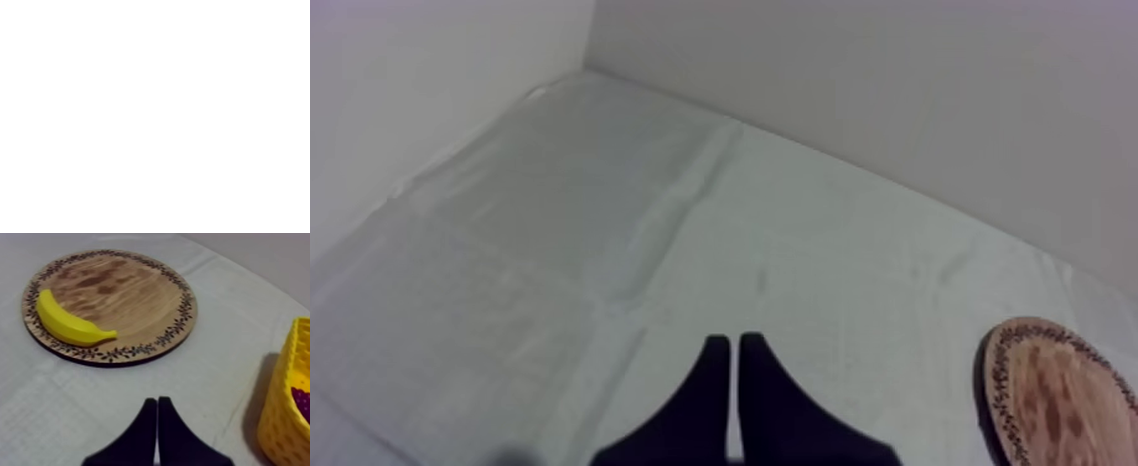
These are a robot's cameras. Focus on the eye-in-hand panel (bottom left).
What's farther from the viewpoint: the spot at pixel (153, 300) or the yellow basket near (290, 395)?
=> the spot at pixel (153, 300)
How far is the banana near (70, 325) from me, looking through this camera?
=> 293 mm
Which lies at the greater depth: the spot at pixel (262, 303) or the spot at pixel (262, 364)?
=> the spot at pixel (262, 303)
